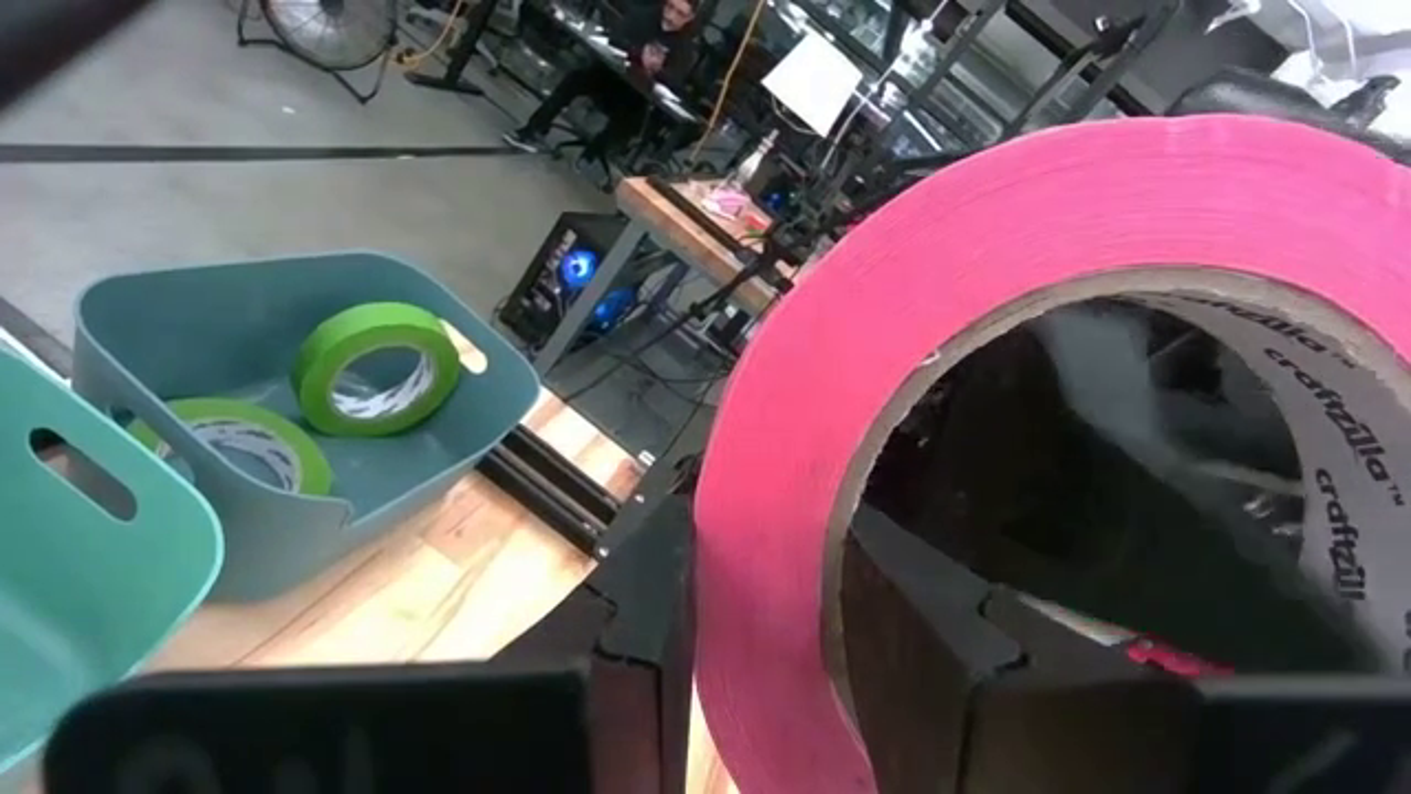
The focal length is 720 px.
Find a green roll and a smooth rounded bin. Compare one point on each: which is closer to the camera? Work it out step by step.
Green roll: at (375, 327), depth ≈ 51.1 cm
Smooth rounded bin: at (192, 331), depth ≈ 45.8 cm
Compare the depths: 45.8 < 51.1
Answer: smooth rounded bin
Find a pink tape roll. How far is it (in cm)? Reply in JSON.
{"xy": [1213, 195], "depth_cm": 8.5}
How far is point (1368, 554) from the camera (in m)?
0.110
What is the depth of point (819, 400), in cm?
9.2
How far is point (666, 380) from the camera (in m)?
2.656
